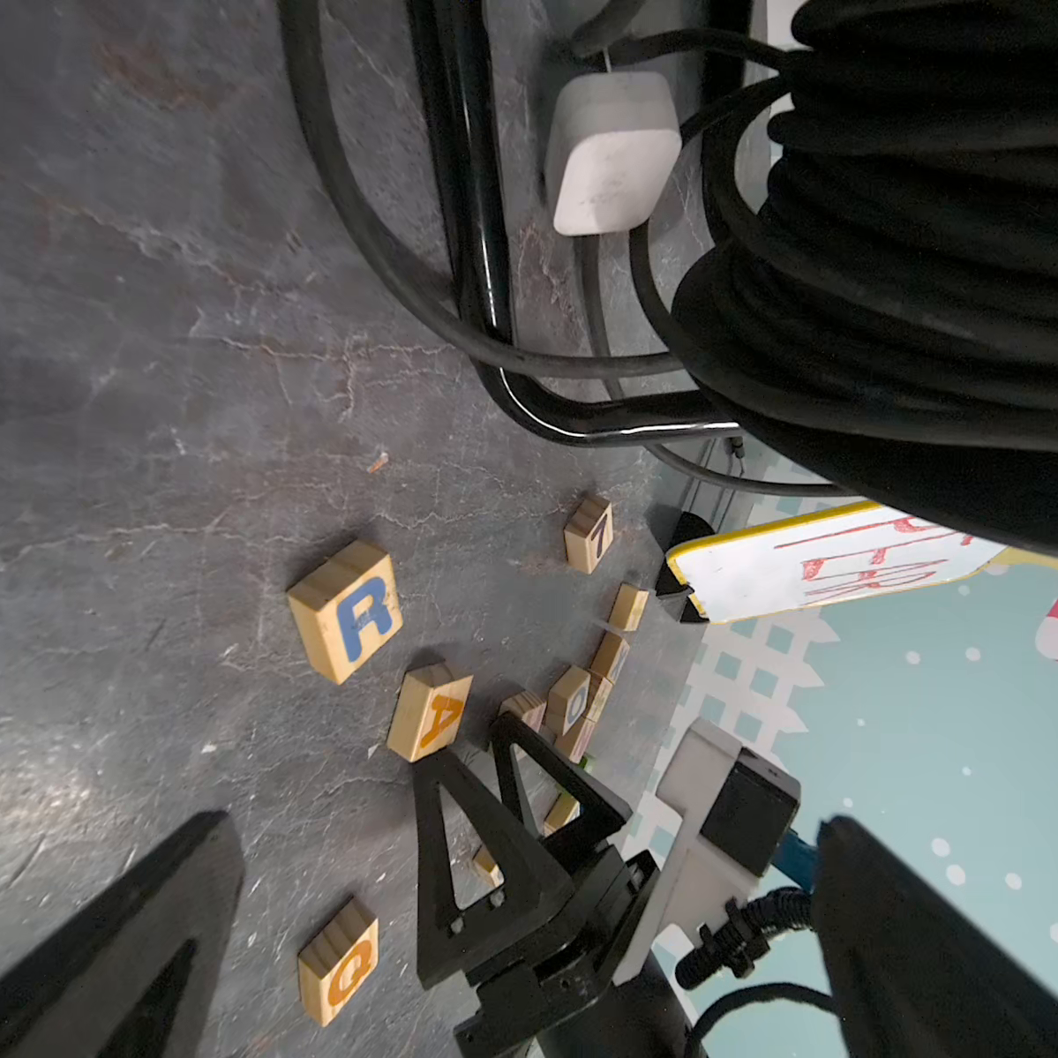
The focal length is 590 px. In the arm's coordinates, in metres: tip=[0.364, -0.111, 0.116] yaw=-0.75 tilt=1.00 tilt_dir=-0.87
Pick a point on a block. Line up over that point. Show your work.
Block: pixel (346, 608)
Going straight down, the gripper lands at: (163, 609)
Offset right in the image ≈ 0.040 m
Offset up in the image ≈ -0.021 m
Image right, in the arm's axes = (cos(yaw), sin(yaw)) = (cos(-0.75), sin(-0.75)) = (0.732, -0.682)
Image up, in the arm's axes = (-sin(yaw), cos(yaw)) = (0.682, 0.732)
Move = offset right × image right + offset up × image up = 0.040 × (0.732, -0.682) + (-0.021) × (0.682, 0.732) = (0.015, -0.043) m
Goal = tip + move = (0.364, -0.111) + (0.015, -0.043) = (0.379, -0.154) m
Distance to move = √(0.015² + (-0.043)²) = 0.046 m
Lined up to begin with (within 0.02 m)? 0.046 ≥ 0.02, so no
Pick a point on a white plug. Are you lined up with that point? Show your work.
White plug: pixel (616, 141)
Going straight down, the gripper lands at: (163, 609)
Offset right in the image ≈ 0.145 m
Offset up in the image ≈ 0.087 m
Image right, in the arm's axes = (cos(yaw), sin(yaw)) = (cos(-0.75), sin(-0.75)) = (0.732, -0.682)
Image up, in the arm's axes = (-sin(yaw), cos(yaw)) = (0.682, 0.732)
Move = offset right × image right + offset up × image up = 0.145 × (0.732, -0.682) + 0.087 × (0.682, 0.732) = (0.165, -0.035) m
Goal = tip + move = (0.364, -0.111) + (0.165, -0.035) = (0.529, -0.146) m
Distance to move = √(0.165² + (-0.035)²) = 0.169 m
Lined up (within 0.02 m)? 0.169 ≥ 0.02, so no
